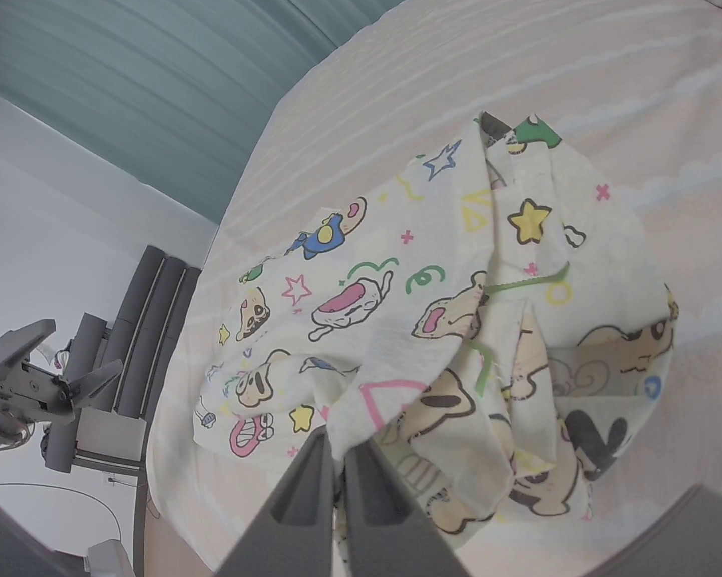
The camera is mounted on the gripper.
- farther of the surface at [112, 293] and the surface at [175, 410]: the surface at [112, 293]
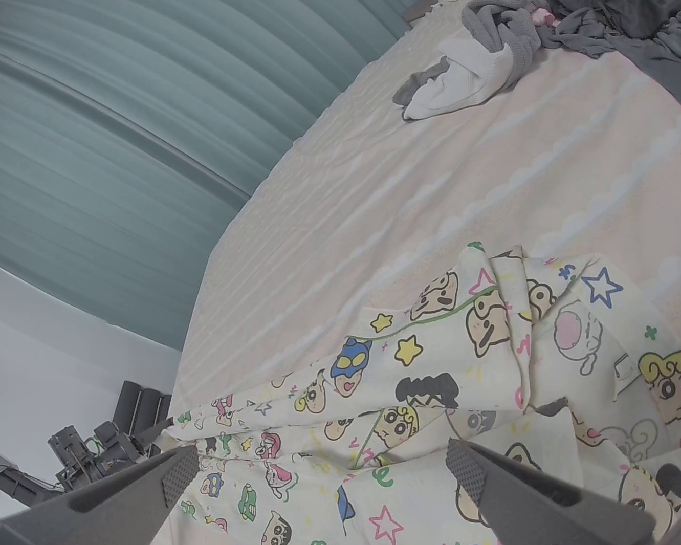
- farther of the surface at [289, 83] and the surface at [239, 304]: the surface at [289, 83]
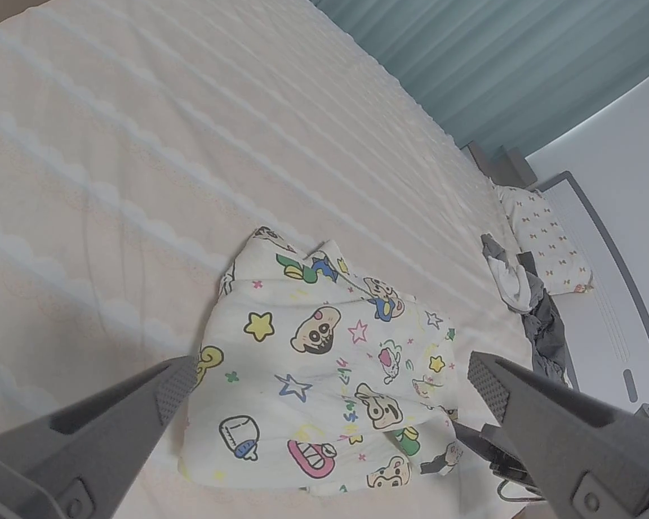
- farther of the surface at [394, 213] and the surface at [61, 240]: the surface at [394, 213]
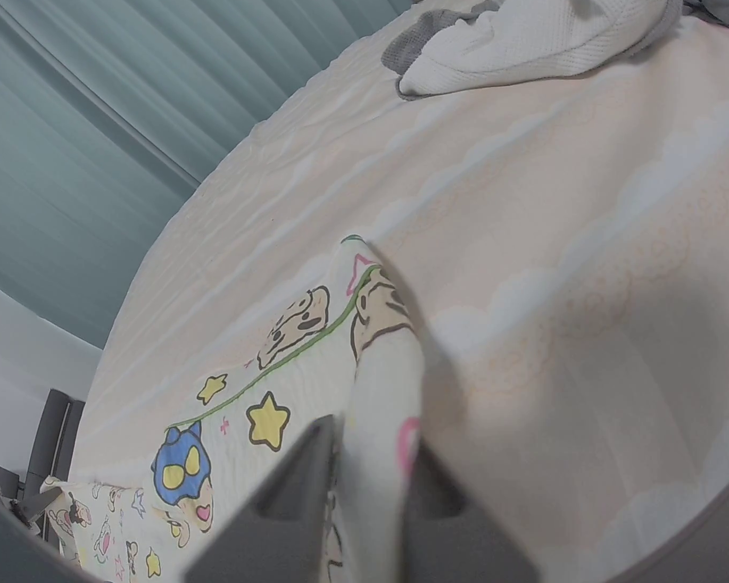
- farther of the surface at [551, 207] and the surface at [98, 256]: the surface at [98, 256]
